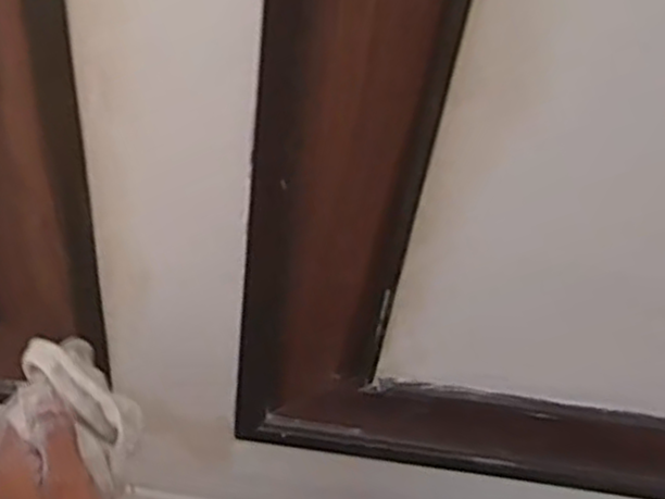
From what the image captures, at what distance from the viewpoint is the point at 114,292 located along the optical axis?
56.8 cm

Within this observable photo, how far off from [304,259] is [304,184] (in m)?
0.060

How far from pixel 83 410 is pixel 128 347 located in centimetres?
10.1

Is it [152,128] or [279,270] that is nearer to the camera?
[152,128]

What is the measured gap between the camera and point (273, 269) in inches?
21.17

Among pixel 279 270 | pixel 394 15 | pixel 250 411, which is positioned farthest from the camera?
pixel 250 411

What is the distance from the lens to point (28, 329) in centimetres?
60.2

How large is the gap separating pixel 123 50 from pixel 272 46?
0.082 m

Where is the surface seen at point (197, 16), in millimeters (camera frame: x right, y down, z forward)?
(-70, -119, 425)

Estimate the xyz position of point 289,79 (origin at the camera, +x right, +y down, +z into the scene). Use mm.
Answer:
(-24, -90, 447)

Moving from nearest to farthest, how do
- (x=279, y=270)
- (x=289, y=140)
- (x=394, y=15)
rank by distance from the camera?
1. (x=394, y=15)
2. (x=289, y=140)
3. (x=279, y=270)

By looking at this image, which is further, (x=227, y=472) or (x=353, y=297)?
(x=227, y=472)

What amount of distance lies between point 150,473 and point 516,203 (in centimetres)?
42.7

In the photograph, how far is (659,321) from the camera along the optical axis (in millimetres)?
566

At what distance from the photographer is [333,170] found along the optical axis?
0.487 m

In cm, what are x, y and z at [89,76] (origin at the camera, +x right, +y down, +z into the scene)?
(-13.6, -9.7, 45.3)

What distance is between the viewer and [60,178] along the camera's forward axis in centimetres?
50.3

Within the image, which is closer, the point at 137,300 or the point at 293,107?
the point at 293,107

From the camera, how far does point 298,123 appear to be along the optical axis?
0.466 m

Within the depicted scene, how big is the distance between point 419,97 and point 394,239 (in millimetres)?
94

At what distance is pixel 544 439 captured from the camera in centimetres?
65.2

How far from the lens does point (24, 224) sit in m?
0.536

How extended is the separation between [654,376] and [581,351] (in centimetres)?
5.3
